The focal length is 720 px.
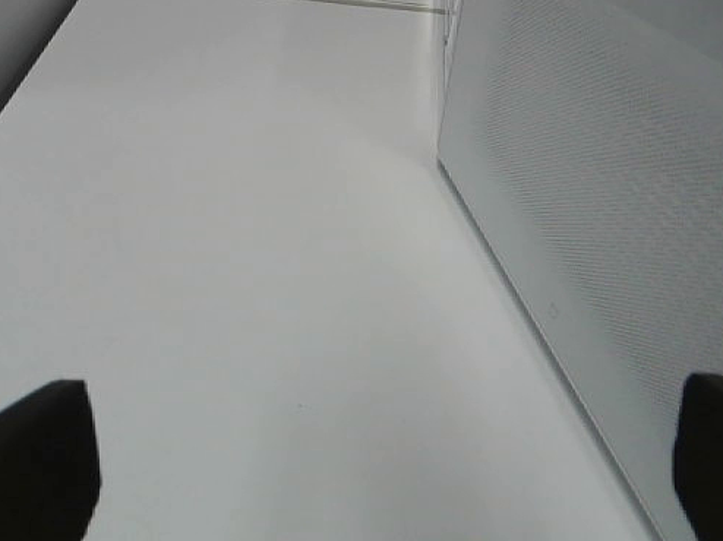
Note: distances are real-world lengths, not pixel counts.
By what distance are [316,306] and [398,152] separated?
15.3cm

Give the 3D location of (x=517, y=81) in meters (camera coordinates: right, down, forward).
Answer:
(0.086, -0.104, 0.392)

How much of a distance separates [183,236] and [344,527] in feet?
0.709

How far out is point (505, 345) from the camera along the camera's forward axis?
420 mm

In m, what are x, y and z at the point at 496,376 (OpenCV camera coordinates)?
(0.076, 0.060, 0.407)

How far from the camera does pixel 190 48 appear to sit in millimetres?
608

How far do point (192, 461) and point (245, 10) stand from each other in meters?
0.431

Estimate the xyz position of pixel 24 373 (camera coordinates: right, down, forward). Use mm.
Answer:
(-181, 55, 403)

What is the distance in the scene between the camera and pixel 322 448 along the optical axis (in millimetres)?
377

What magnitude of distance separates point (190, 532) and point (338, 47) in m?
0.416

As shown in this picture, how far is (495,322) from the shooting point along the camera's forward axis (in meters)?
0.431

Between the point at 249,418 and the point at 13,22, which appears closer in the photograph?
the point at 249,418

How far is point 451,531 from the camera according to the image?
351mm

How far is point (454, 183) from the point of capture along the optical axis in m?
0.504

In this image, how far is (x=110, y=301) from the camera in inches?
17.14

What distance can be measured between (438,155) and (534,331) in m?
0.159

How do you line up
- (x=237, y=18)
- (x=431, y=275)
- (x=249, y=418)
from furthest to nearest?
(x=237, y=18) → (x=431, y=275) → (x=249, y=418)

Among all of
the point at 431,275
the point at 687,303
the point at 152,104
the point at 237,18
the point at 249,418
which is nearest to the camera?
the point at 687,303

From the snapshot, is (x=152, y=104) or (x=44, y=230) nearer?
(x=44, y=230)

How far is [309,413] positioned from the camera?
0.390 metres

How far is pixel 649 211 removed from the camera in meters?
0.307

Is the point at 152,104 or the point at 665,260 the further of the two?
the point at 152,104

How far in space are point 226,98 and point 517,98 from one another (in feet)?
0.850
